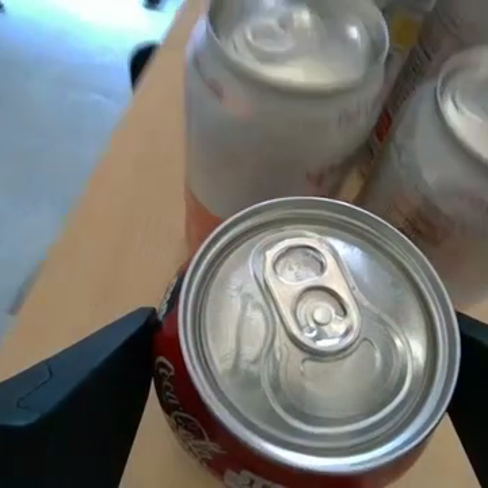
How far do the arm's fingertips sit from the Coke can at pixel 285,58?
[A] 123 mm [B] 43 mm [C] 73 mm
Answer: C
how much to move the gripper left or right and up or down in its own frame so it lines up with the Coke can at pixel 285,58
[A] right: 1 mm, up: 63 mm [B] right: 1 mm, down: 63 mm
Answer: A
